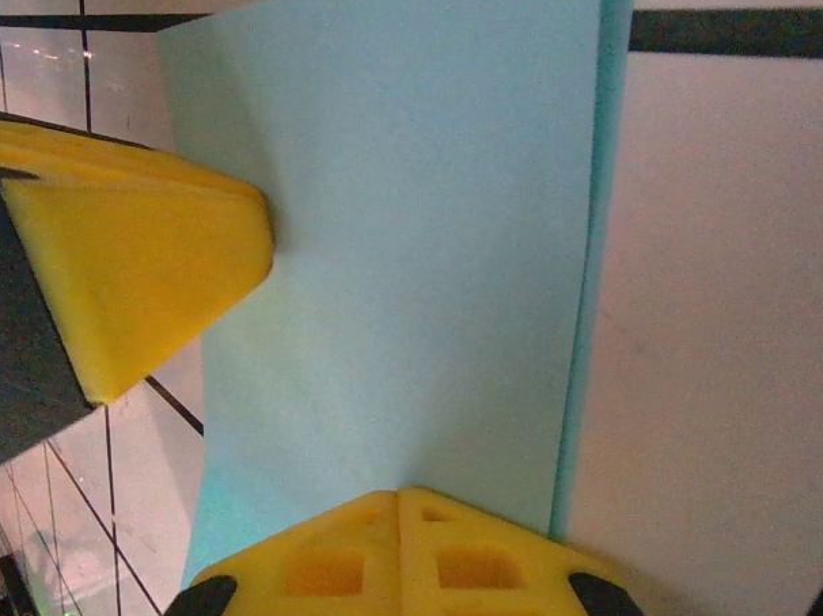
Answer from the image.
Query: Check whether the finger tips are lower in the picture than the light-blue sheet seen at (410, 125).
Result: Yes.
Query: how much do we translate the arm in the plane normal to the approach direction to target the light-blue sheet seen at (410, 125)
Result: 0.001 metres to the right; 0.064 metres up.
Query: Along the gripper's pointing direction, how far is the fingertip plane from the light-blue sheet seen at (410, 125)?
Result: About 0.007 metres.
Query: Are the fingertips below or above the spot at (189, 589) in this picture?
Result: Above.
